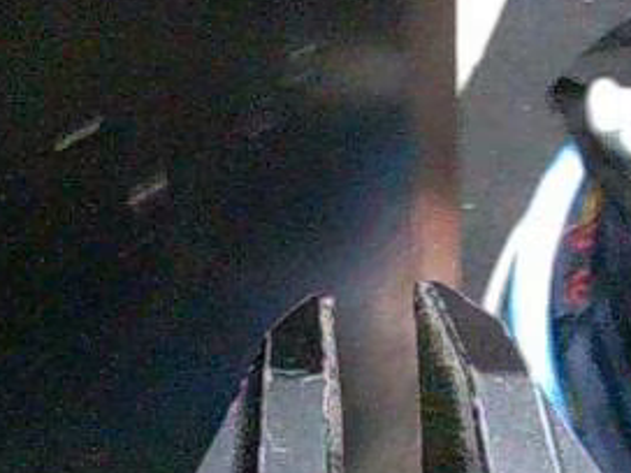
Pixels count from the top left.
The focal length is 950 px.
distance camera the spot at 525,279
No need to be exact. Say it as you would aloud.
thirty-four centimetres
Estimate how far from the lens pixel 622,348 is. No need to be exact. Say it as you would aloud.
thirty-one centimetres
Which has more distance from the camera: pixel 595,288 or pixel 472,413?
pixel 595,288
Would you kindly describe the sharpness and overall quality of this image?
Blurry and grainy.
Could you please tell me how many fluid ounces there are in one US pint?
There are 16 US fluid ounces in one US pint.
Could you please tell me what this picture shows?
The picture shows a gripper's jaws pointing towards a large dark surface, with a grey area and part of a curved, white-edged object on the right.
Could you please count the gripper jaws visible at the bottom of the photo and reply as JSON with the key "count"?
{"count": 2}
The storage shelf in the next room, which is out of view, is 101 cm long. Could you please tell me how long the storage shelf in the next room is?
The storage shelf in the next room is 101 cm long.
